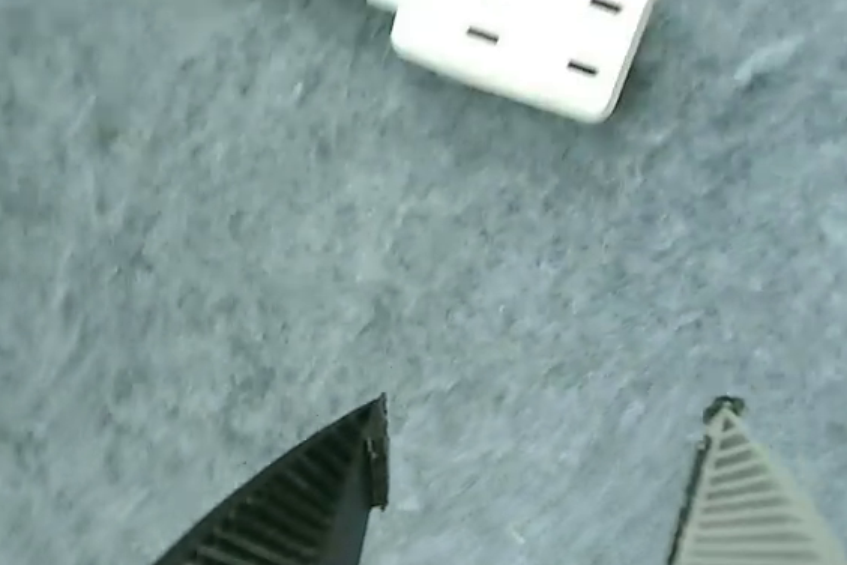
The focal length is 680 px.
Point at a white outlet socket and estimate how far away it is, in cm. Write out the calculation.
Position in the image: (512, 27)
Edges: (391, 42), (640, 42)
Size in the image = 640 − 391 = 249 px
Real size ≈ 5.0 cm
Distance from the camera = focal length × real size ÷ size in the image = 680 × 5.0 ÷ 249 = 13.7 cm
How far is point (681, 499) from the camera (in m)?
0.193
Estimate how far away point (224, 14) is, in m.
0.158
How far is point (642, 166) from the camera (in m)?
0.163
